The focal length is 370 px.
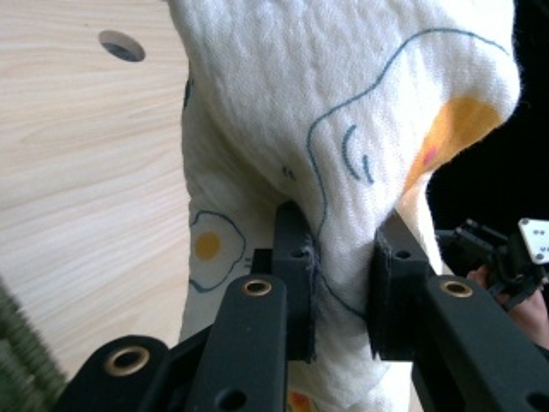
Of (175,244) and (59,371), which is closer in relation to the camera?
(59,371)

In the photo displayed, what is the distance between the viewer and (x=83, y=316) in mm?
257

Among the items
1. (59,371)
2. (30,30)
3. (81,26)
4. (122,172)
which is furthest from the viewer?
(81,26)

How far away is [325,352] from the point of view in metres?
0.10

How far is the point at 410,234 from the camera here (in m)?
0.08

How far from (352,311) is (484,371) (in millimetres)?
43

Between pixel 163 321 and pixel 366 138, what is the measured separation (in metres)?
0.25

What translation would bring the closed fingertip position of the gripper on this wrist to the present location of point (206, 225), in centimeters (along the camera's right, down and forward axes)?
(-3.8, -0.2, 0.3)

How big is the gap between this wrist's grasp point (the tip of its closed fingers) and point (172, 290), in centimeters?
22.1

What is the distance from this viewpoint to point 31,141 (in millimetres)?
309

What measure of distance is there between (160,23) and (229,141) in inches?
19.16

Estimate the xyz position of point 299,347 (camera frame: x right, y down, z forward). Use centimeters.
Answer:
(0.6, 3.1, 8.2)

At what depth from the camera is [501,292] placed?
411mm

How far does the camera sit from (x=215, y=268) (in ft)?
0.38

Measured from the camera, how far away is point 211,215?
11.4 cm

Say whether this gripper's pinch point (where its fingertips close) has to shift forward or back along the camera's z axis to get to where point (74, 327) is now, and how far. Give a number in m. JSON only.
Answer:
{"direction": "forward", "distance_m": 0.138}

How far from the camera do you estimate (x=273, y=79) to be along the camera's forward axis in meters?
0.08

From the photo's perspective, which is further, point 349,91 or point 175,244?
point 175,244

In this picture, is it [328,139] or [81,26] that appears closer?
[328,139]

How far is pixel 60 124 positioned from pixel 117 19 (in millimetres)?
197

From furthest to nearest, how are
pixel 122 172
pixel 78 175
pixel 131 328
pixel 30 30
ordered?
pixel 30 30 > pixel 122 172 > pixel 78 175 > pixel 131 328

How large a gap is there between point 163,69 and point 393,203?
0.43 m

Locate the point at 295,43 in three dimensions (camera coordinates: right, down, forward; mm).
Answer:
(5, -36, 82)

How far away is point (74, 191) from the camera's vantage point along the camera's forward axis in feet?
1.00

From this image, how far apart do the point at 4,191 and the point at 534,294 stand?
533 mm

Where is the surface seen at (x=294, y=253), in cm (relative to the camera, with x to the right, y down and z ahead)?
(0.4, 1.0, 8.0)

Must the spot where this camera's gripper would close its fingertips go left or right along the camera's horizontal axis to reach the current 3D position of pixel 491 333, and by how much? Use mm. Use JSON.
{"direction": "right", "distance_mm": 17}
